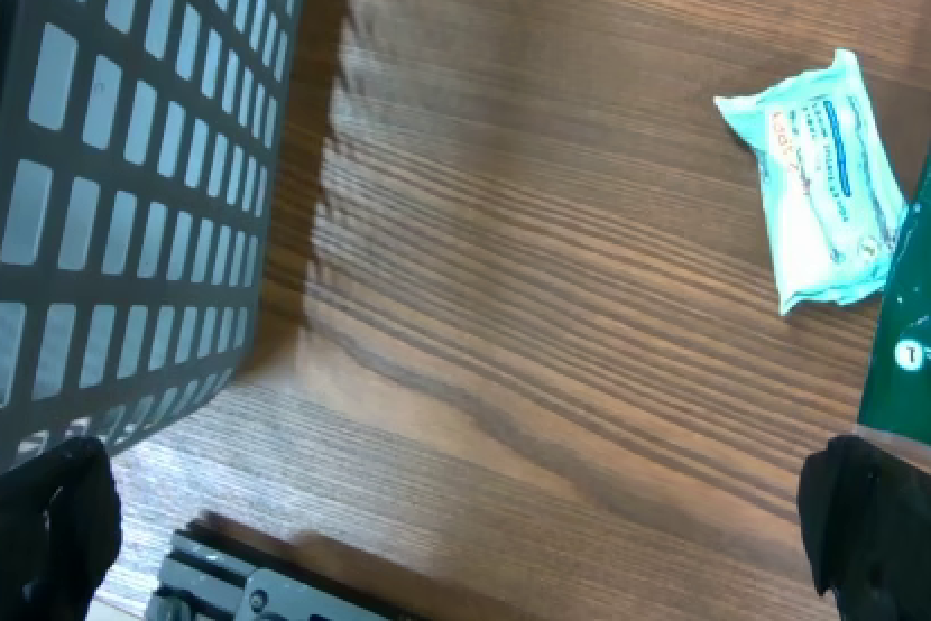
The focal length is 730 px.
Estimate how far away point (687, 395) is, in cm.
38.5
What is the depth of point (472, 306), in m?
0.406
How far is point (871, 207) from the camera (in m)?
0.359
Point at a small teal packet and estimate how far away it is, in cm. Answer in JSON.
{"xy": [835, 207], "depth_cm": 35.7}
